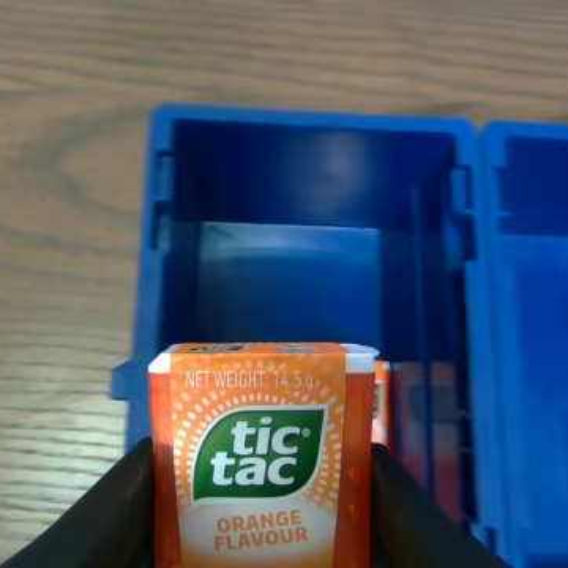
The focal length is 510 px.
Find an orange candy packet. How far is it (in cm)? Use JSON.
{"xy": [261, 404], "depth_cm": 7.3}
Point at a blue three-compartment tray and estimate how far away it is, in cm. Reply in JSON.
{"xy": [538, 253], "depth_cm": 22.7}
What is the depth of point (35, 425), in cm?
21.0
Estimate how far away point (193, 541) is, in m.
0.075
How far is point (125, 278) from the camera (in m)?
0.226
